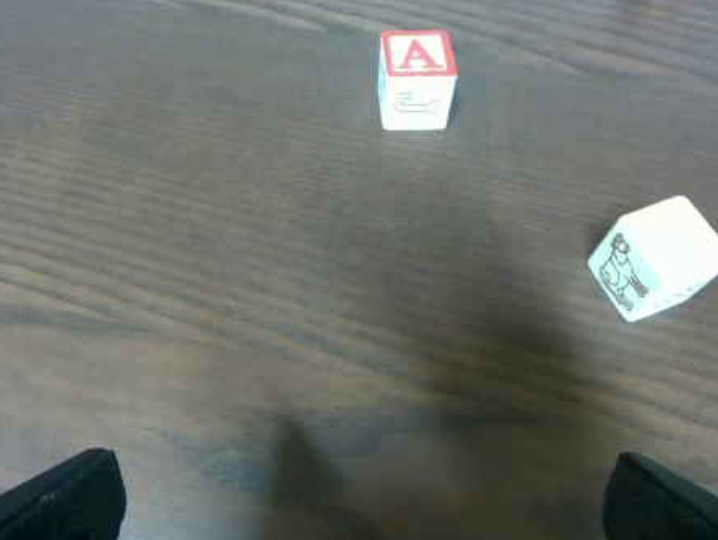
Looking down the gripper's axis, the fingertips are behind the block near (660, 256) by 9.5 centimetres.
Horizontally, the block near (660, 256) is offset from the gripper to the right.
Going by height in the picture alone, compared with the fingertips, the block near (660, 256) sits higher.
